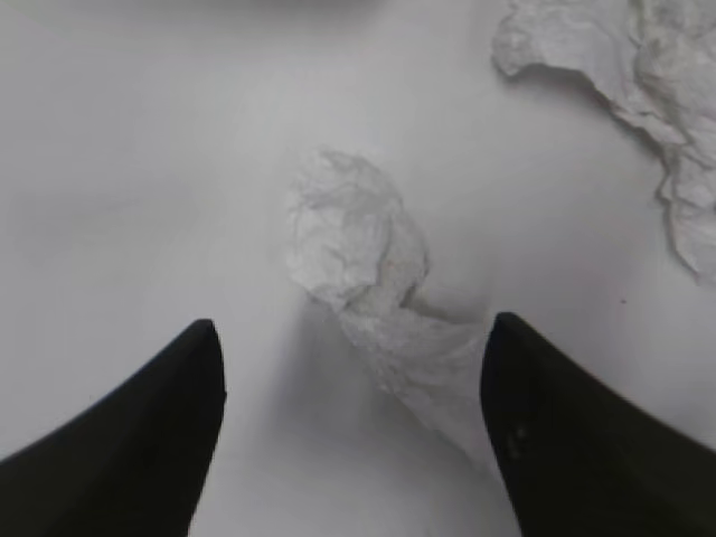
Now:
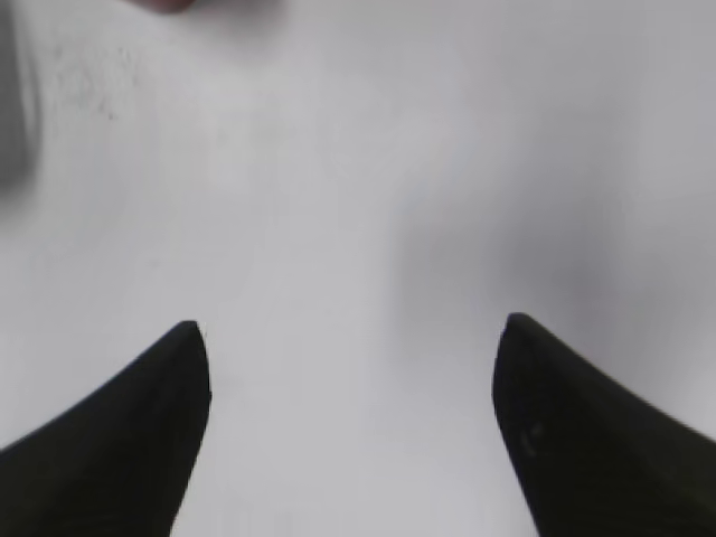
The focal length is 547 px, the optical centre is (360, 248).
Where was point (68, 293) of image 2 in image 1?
[374, 160]
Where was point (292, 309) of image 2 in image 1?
out of view
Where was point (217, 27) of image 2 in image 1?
out of view
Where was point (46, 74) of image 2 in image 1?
out of view
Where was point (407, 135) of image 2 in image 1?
out of view
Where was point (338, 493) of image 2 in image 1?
out of view
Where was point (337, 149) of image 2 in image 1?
out of view
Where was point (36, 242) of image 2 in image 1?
[368, 51]
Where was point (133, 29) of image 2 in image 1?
out of view
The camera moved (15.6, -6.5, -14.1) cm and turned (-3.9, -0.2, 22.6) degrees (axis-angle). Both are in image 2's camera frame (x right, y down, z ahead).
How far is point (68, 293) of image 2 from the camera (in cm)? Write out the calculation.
Same point in image 1: (374, 160)
Lens distortion: small
With the camera's turn undone = (374, 160) rotated by (3.9, 0.2, -22.6) degrees = (333, 123)
Shift in x = 333 - 68 = 265 px
Pixels from centre = 333 - 360 = -27 px
Depth = (focal length * move right - pixels from centre * move ahead) / shift = (547 * 15.6 - (-27) * (-14.1)) / 265 = (8533.2 - 380.7) / 265 = 8152.5 / 265 = 30.8 cm
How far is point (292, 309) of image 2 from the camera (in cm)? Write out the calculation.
Same point in image 1: out of view, so can't triangulate
Depth ≈ 31.5 cm
